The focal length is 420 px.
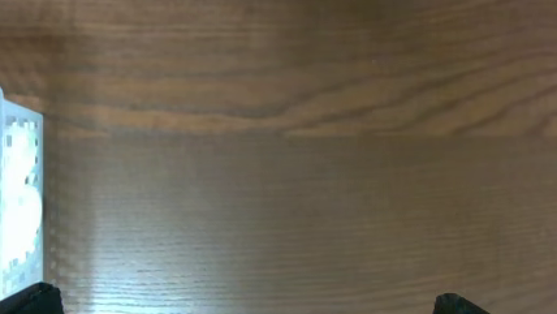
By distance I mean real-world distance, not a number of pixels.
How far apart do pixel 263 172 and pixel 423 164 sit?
0.442ft

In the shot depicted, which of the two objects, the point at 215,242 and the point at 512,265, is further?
the point at 512,265

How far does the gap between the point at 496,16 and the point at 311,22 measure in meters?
0.16

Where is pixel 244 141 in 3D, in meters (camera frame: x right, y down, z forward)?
(-0.029, -0.012, 0.343)

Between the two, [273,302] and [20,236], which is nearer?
[20,236]

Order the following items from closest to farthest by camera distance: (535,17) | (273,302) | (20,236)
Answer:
(20,236)
(273,302)
(535,17)

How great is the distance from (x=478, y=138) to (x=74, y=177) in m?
0.34

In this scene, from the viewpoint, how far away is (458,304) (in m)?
0.09

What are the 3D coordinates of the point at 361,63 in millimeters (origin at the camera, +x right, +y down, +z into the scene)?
(67, -77, 355)

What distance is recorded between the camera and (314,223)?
0.35 meters

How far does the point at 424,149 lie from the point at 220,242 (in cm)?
18.7

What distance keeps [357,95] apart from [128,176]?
197 mm

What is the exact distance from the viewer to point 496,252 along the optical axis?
37.4 centimetres

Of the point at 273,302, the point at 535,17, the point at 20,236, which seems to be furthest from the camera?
the point at 535,17

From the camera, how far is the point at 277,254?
1.142 ft

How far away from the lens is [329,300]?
355mm

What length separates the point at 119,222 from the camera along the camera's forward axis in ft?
1.08

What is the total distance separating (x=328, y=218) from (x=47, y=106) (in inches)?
9.59

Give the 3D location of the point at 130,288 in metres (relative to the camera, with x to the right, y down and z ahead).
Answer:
(-0.120, 0.107, 0.331)

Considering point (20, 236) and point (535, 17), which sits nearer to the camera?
point (20, 236)

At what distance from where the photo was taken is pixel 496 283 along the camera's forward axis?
375 millimetres

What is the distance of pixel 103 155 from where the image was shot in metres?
0.33

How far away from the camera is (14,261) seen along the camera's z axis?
0.959ft
